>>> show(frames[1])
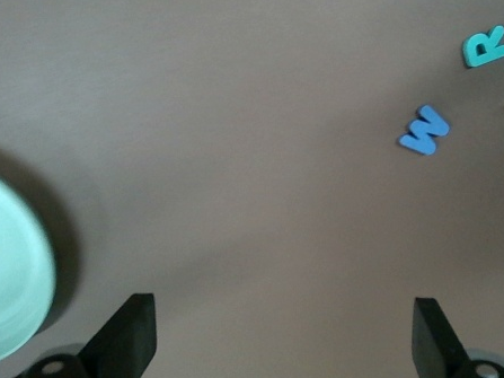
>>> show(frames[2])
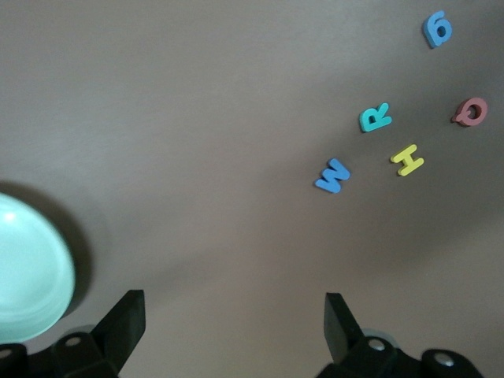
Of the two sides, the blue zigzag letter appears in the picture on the right.
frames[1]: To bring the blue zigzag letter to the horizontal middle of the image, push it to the left.
